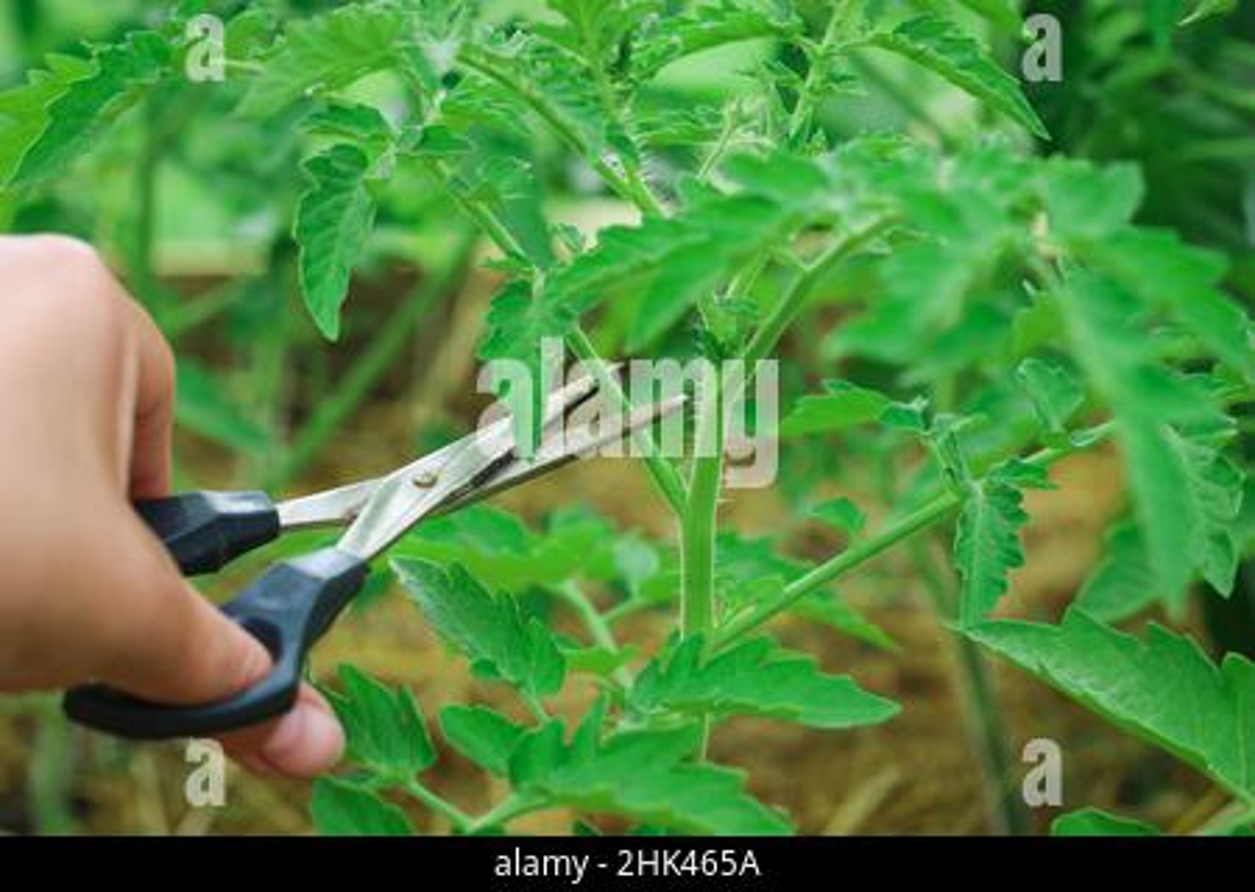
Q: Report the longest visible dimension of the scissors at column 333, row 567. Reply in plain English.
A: Roughly 6.5 inches at its longest.
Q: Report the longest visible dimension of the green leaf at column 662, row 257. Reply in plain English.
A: Roughly 3.2 inches at its longest.
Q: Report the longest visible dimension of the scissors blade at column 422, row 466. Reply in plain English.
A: Roughly 3.5 inches at its longest.
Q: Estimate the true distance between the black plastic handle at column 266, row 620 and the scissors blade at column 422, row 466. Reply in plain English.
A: approx 3.2 inches
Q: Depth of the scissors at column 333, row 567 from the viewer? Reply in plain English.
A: That's 28.6 inches.
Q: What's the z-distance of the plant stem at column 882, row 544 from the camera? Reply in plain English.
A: Approximately 30.8 inches.
